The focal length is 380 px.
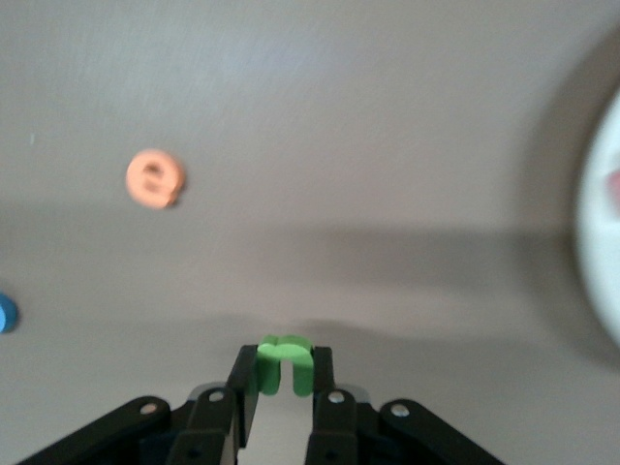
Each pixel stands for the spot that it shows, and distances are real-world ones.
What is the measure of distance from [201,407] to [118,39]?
0.171m

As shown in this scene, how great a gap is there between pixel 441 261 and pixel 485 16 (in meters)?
0.116

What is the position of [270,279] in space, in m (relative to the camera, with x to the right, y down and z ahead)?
(-0.022, 0.024, 0.199)

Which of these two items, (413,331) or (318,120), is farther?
(413,331)

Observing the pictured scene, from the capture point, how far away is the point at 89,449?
0.094 m

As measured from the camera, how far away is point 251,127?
184 millimetres

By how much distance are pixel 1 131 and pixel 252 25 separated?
139 mm

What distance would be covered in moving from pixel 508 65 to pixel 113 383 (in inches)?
10.58

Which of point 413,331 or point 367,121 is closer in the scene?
point 367,121

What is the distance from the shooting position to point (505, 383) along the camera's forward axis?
0.204 meters

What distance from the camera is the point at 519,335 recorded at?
19.8 centimetres

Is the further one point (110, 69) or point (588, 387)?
point (588, 387)

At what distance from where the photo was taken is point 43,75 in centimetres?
18.3

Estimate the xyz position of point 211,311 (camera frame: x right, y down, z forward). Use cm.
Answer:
(-5.5, 4.2, 20.5)

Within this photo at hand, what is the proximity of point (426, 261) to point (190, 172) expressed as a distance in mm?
129

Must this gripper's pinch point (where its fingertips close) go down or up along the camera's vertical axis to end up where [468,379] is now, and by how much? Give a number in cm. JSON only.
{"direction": "down", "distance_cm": 2.0}

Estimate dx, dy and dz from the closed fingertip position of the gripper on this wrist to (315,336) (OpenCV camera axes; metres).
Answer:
(0.012, -0.004, 0.041)

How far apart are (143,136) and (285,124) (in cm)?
7.2

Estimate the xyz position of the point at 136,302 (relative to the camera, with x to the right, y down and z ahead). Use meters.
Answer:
(-0.097, 0.038, 0.206)

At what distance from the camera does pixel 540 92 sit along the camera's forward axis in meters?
0.173

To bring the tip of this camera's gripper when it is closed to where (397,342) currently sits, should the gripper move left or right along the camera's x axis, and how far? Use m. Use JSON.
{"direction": "right", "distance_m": 0.057}

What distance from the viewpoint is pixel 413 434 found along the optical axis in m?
0.099

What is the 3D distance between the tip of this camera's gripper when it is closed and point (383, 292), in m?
0.066

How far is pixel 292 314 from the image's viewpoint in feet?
0.665

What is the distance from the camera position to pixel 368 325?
20.2 cm
